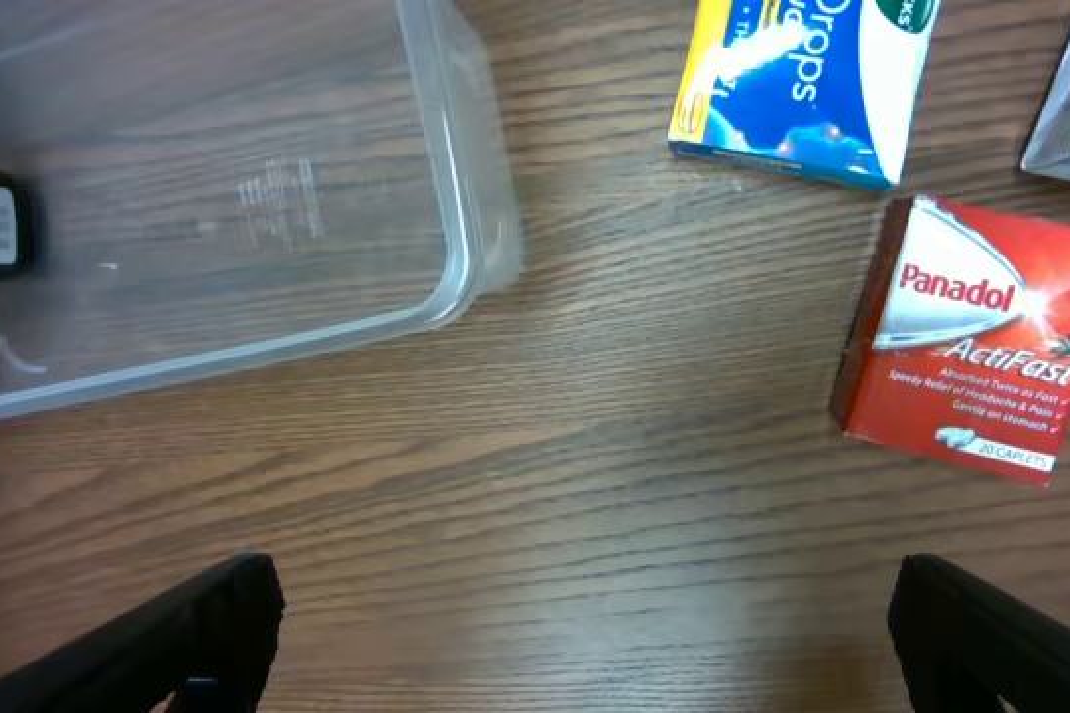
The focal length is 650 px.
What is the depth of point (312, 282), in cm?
29.6
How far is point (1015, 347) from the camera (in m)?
0.214
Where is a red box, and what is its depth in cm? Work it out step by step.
Pixel: (993, 284)
Edge pixels: (948, 460), (1014, 217)
Size in the image = √((1014 − 948)² + (460 − 217)²) = 252 px
Physical size ≈ 8.5 cm
Depth = focal length × physical size ÷ size in the image = 650 × 8.5 ÷ 252 = 21.9 cm
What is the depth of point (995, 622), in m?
0.070
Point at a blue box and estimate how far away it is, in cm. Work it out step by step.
Pixel: (805, 68)
Edge pixels: (691, 55), (915, 97)
Size in the image = √((915 − 691)² + (97 − 55)²) = 228 px
Physical size ≈ 7.6 cm
Depth = focal length × physical size ÷ size in the image = 650 × 7.6 ÷ 228 = 21.7 cm
